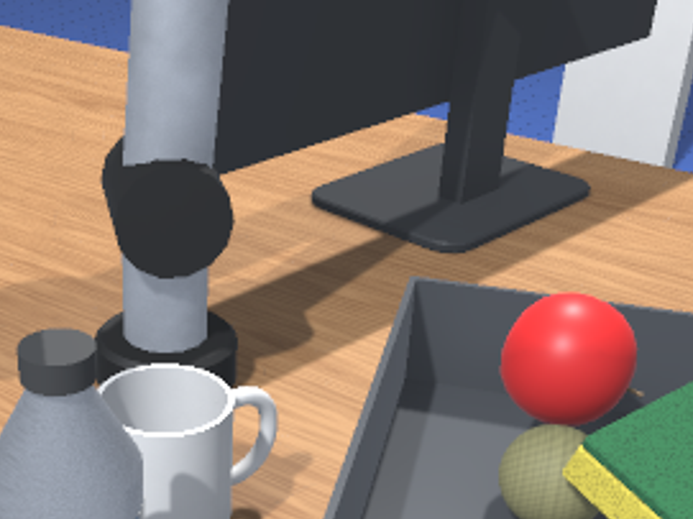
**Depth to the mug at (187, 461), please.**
54.2 cm.

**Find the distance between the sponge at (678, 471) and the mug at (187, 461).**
23.6 cm.

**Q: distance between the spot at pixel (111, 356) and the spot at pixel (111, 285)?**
17.6 cm.

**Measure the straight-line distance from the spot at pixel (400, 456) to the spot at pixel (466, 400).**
8.3 cm.

